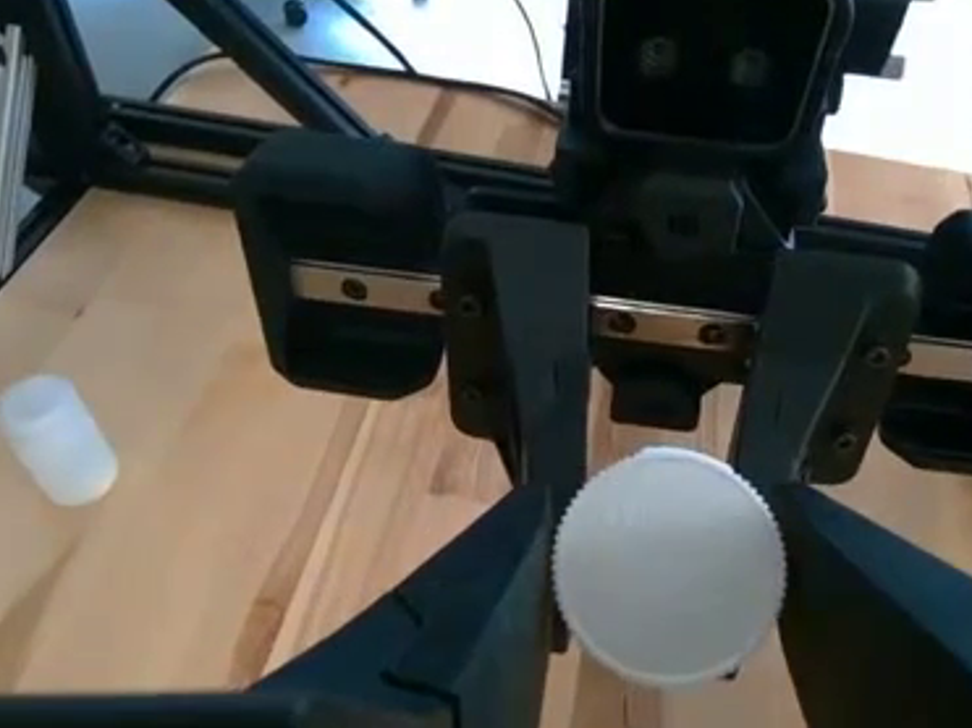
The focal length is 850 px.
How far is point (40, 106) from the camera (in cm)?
49.7
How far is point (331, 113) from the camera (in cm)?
48.4
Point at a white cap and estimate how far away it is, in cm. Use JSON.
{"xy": [666, 540], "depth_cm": 9.3}
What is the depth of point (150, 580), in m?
0.377
